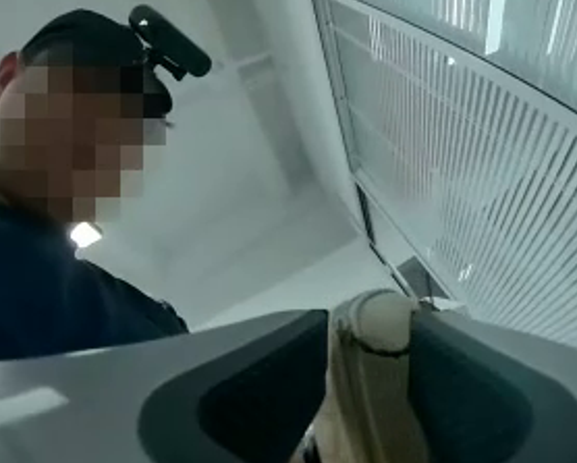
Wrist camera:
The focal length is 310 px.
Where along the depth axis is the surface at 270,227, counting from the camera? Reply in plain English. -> I'd estimate 3.18 metres.
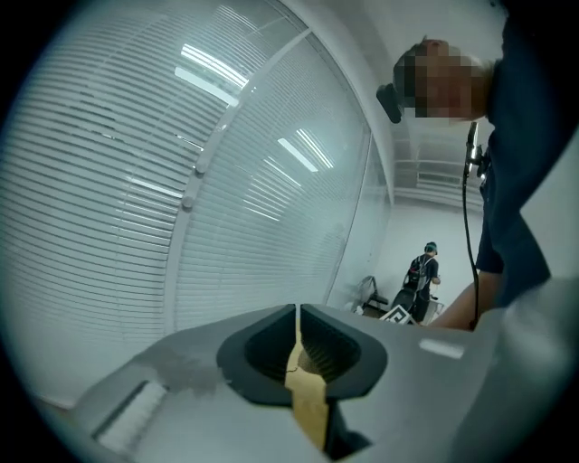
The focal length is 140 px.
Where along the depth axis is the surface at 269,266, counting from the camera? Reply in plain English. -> I'd estimate 0.58 metres.
